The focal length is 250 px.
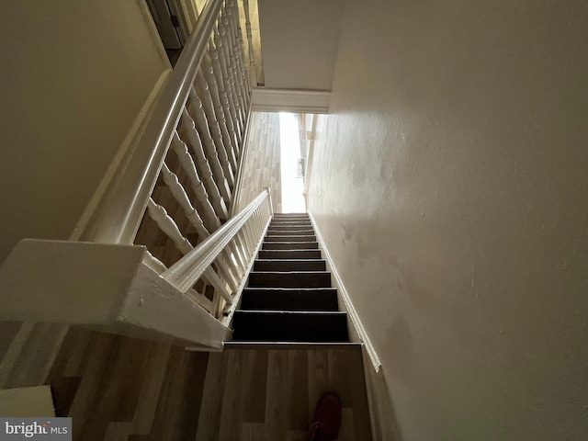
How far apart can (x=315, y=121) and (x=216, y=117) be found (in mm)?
2754

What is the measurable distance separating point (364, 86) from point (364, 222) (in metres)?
0.70

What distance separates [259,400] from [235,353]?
0.24 m

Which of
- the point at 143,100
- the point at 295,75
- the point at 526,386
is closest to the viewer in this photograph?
the point at 526,386

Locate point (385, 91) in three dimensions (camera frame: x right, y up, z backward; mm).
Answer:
(343, 485, -936)

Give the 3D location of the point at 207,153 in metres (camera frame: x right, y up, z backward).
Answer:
(-0.50, 0.39, -1.45)

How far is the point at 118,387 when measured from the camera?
110cm

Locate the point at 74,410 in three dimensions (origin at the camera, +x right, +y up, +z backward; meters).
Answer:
(-0.91, -0.78, -1.03)

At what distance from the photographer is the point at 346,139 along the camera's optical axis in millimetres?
1709

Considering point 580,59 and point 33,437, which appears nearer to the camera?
point 580,59

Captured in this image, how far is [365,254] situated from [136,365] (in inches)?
46.6

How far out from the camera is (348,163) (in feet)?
5.29

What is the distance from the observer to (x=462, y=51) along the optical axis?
49 centimetres

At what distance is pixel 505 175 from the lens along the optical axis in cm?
39

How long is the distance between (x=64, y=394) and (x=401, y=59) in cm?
181

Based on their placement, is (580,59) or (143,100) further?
(143,100)

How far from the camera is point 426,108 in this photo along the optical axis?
0.63 m

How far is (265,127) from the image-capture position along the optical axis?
6.57 meters

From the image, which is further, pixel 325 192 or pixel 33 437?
pixel 325 192

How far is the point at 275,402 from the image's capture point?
3.82 ft

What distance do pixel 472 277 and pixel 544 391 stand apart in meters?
0.18

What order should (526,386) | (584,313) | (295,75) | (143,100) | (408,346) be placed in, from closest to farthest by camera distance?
(584,313), (526,386), (408,346), (143,100), (295,75)

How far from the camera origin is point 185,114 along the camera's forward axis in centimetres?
94
